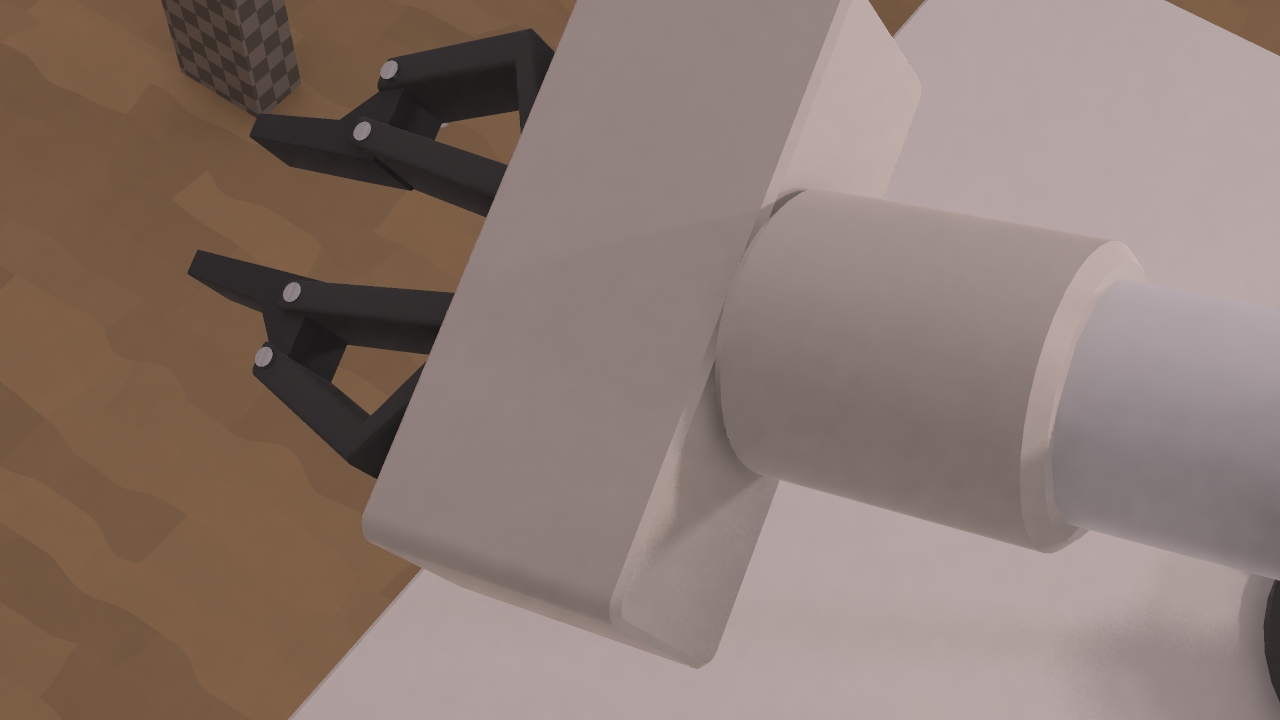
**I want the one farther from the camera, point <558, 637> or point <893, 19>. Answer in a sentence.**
I think point <893, 19>.

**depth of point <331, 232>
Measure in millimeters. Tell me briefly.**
Roughly 1936 mm.

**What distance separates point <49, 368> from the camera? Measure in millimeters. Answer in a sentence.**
Its depth is about 1836 mm.

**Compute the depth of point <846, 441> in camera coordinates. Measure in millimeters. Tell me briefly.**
Maybe 313 mm.

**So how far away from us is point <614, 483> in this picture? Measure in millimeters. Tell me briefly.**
Around 324 mm.

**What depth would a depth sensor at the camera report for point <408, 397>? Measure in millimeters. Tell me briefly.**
Around 366 mm.

